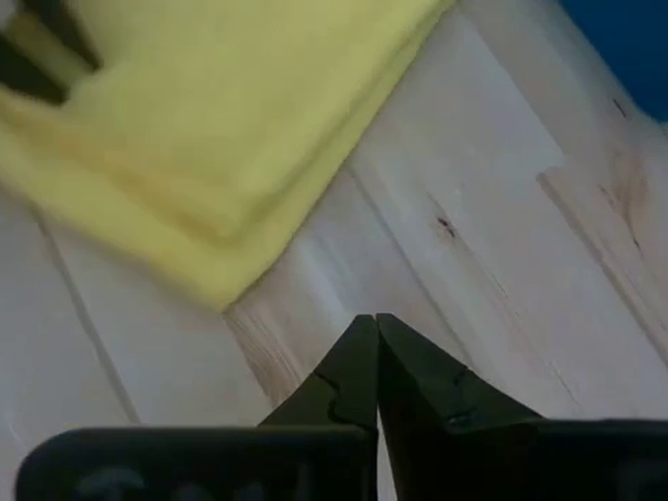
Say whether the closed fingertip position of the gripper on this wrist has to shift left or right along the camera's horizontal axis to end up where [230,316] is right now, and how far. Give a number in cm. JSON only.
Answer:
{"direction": "left", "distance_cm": 4.9}

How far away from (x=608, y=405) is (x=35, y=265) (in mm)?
236

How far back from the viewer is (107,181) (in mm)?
182

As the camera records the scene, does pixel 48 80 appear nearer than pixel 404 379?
No

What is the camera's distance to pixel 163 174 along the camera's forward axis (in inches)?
7.23

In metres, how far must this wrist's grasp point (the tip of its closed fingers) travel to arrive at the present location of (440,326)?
0.09

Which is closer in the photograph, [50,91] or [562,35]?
[50,91]

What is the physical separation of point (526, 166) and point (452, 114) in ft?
0.14

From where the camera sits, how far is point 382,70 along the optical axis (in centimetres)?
20.9

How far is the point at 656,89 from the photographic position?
21.9 centimetres

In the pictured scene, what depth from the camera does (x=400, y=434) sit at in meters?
0.08

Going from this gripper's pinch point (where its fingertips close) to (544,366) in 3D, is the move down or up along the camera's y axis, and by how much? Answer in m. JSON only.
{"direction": "down", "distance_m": 0.029}

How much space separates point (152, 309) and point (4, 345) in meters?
0.05

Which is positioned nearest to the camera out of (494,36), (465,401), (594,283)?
(465,401)

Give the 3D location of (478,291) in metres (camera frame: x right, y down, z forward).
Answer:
(0.061, 0.017, 0.192)

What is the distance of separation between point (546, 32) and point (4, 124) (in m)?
0.26

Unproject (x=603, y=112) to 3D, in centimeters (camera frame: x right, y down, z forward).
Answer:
(13.5, -6.9, 22.6)

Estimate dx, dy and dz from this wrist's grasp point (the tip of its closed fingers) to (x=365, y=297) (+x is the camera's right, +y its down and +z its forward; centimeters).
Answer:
(0.4, 0.0, 7.5)

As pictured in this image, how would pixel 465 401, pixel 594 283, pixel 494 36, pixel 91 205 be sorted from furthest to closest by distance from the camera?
pixel 494 36 → pixel 594 283 → pixel 91 205 → pixel 465 401

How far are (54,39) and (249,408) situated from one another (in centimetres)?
17.5

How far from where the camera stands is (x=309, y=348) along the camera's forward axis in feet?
0.58

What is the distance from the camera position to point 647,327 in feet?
0.65

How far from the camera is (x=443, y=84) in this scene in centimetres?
21.7

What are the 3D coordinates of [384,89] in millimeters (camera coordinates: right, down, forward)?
(24, -75, 210)

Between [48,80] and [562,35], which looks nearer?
[48,80]

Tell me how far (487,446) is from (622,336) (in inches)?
7.29

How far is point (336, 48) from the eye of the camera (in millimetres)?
210
